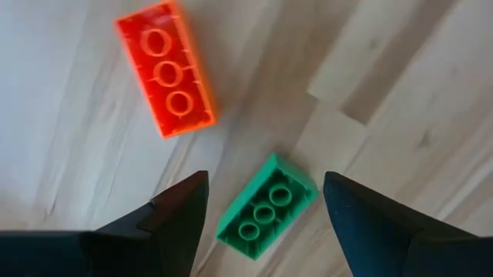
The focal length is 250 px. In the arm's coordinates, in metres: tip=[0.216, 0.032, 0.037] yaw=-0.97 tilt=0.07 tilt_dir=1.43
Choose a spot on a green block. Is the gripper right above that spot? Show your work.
Green block: at (280, 192)
Going straight down, the gripper lands at: (268, 145)
Error right in the image ≈ 0.007 m
Error up in the image ≈ -0.025 m
Image right, in the arm's axes = (cos(yaw), sin(yaw)) = (cos(-0.97), sin(-0.97)) = (0.565, -0.825)
Image up, in the arm's axes = (-sin(yaw), cos(yaw)) = (0.825, 0.565)
Move = error right · image right + error up · image up = 0.007 · (0.565, -0.825) + (-0.025) · (0.825, 0.565) = (-0.017, -0.020) m
Goal = tip + move = (0.216, 0.032) + (-0.017, -0.020) = (0.199, 0.012) m
Length of the move = √((-0.017)² + (-0.020)²) = 0.026 m
Lined up (within 0.02 m)? 0.026 ≥ 0.02, so no
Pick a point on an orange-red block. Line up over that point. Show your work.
Orange-red block: at (152, 30)
Going straight down, the gripper lands at: (268, 145)
Error right in the image ≈ -0.059 m
Error up in the image ≈ 0.067 m
Image right, in the arm's axes = (cos(yaw), sin(yaw)) = (cos(-0.97), sin(-0.97)) = (0.565, -0.825)
Image up, in the arm's axes = (-sin(yaw), cos(yaw)) = (0.825, 0.565)
Move = error right · image right + error up · image up = -0.059 · (0.565, -0.825) + 0.067 · (0.825, 0.565) = (0.022, 0.087) m
Goal = tip + move = (0.216, 0.032) + (0.022, 0.087) = (0.238, 0.119) m
Length of the move = √(0.022² + 0.087²) = 0.090 m
Already lined up (within 0.02 m)? 0.090 ≥ 0.02, so no
